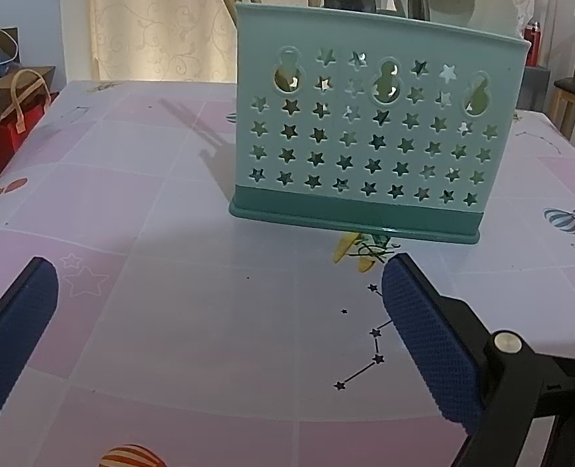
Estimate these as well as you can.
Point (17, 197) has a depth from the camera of 26.6 cm.
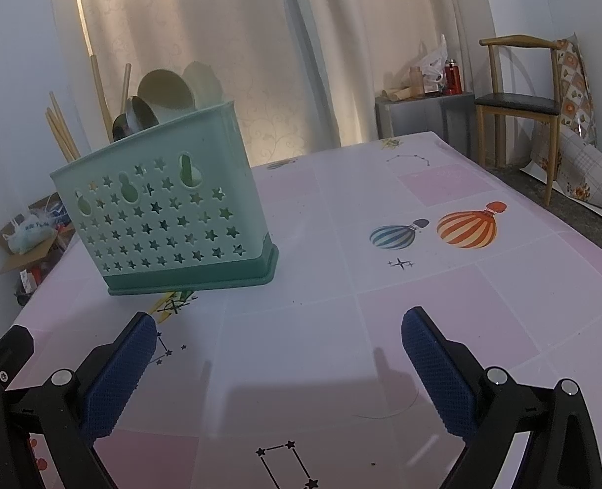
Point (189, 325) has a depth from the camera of 22.1 cm.
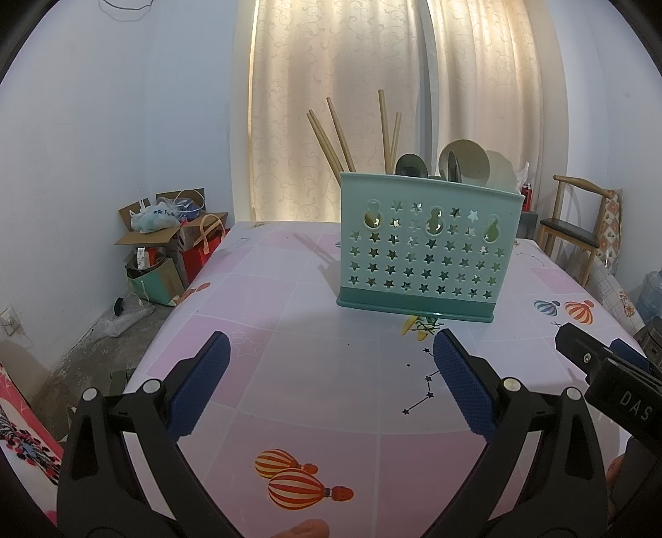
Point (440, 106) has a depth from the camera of 126.8 cm.
